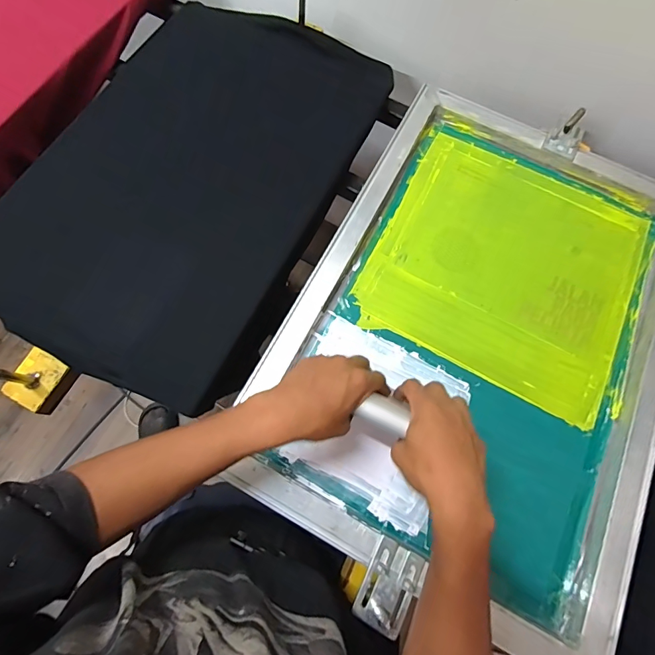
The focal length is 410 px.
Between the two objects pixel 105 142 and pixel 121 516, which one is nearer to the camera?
pixel 121 516

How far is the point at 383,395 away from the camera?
47.0 centimetres

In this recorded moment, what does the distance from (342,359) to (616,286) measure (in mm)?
449

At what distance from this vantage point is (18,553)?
0.27 m

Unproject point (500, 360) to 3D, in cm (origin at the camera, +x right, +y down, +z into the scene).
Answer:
(22.8, 4.0, 55.6)

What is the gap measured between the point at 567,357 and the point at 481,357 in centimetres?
12.1

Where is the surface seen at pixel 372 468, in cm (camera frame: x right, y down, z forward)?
(5.2, 16.6, 50.8)

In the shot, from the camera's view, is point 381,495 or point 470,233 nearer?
point 381,495

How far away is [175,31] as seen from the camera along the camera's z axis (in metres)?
0.69

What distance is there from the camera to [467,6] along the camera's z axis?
0.69m

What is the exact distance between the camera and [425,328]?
0.56m

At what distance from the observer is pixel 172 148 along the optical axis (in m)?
0.61

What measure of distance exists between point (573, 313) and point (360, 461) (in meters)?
0.36

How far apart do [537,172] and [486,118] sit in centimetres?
12.1

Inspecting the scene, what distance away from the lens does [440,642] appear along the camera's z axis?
0.33 m

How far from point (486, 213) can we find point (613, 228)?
0.19 metres

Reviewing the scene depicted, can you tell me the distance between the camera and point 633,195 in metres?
0.63

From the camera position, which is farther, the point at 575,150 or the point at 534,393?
the point at 575,150

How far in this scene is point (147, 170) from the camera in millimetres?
603

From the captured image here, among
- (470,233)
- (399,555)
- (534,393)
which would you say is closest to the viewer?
(399,555)

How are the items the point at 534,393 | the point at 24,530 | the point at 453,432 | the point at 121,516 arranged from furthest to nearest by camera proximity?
1. the point at 534,393
2. the point at 453,432
3. the point at 121,516
4. the point at 24,530

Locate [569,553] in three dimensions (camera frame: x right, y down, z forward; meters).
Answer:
(0.282, 0.262, 0.517)

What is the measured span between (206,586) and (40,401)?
342 mm
